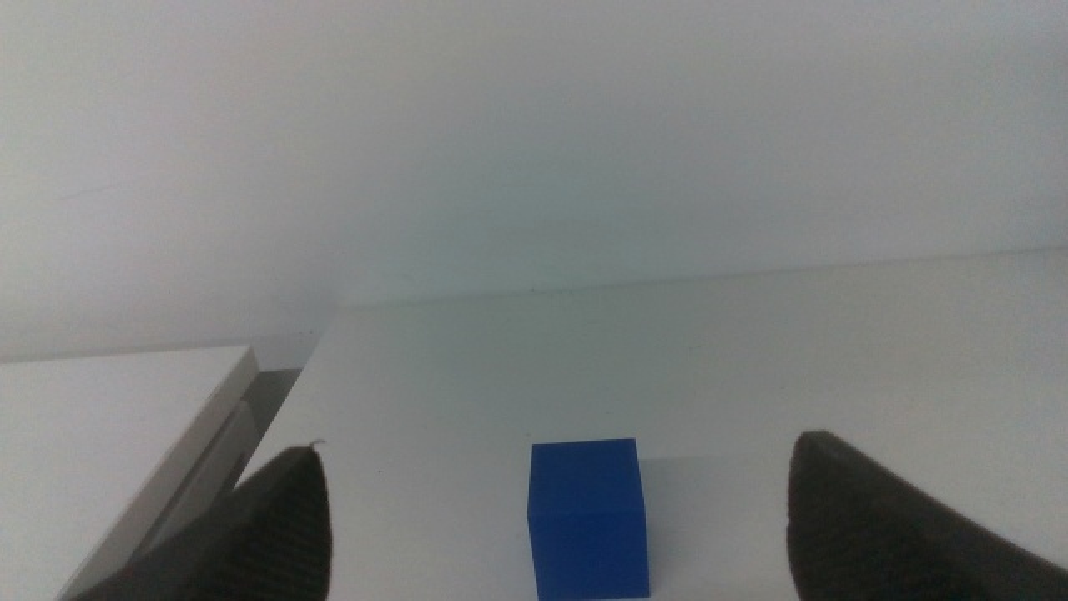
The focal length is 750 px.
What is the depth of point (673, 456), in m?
0.424
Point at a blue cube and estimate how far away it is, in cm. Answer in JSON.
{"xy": [584, 501], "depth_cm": 31.4}
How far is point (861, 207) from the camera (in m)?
0.597
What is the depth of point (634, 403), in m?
0.476
